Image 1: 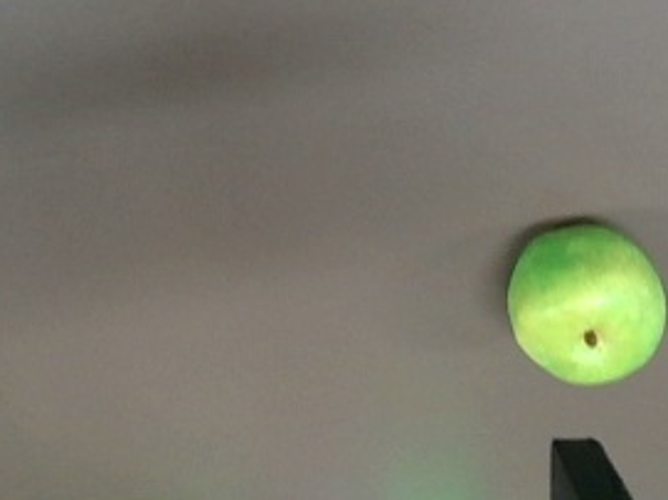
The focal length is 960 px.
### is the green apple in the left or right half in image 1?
right

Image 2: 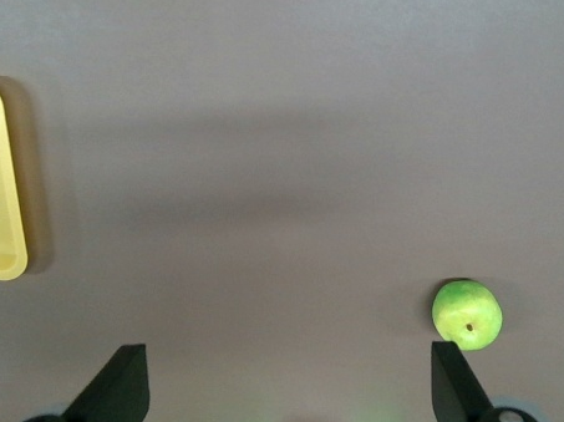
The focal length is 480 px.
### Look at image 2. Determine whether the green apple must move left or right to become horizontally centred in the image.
left

